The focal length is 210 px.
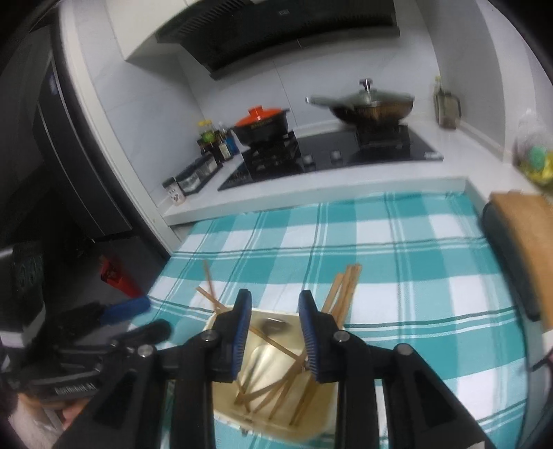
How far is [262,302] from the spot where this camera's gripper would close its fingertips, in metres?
0.27

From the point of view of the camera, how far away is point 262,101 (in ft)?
2.93

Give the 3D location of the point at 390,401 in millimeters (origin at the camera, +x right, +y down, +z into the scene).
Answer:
(46, 64, 55)

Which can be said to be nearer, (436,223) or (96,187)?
(436,223)

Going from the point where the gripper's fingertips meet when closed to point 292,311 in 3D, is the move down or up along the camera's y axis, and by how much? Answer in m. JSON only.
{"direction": "down", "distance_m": 0.087}

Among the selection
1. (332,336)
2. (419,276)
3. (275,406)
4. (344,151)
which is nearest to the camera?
(332,336)

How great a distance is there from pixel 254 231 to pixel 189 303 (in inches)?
9.78

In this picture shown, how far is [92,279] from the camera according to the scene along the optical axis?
6.113ft

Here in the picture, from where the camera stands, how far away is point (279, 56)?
0.70m

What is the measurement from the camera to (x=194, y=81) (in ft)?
2.82

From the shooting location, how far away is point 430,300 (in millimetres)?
259

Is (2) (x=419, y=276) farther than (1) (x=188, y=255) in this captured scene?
No

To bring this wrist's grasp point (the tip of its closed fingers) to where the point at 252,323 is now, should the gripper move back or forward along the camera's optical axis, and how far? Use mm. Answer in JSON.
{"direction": "forward", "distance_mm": 115}

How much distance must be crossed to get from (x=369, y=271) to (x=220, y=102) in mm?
1074

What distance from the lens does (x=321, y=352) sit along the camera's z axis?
0.257ft

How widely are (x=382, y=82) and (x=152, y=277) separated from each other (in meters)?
1.58

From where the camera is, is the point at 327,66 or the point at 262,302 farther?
the point at 327,66

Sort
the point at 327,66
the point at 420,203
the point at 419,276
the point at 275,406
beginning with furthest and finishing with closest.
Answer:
the point at 327,66 → the point at 420,203 → the point at 419,276 → the point at 275,406

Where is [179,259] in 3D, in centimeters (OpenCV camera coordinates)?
(-28.1, 6.1, 59.4)

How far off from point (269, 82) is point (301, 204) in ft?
2.31

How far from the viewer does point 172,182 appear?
737 millimetres

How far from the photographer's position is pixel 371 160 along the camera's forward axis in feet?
1.76

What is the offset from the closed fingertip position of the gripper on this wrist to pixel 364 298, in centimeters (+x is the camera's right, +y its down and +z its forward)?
(14.8, 6.1, 18.7)

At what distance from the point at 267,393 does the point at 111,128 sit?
0.88 meters

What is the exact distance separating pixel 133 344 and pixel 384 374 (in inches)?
5.96

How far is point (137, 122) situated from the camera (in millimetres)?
627

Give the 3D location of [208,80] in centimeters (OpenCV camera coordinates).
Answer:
(-33.9, -82.9, 84.9)
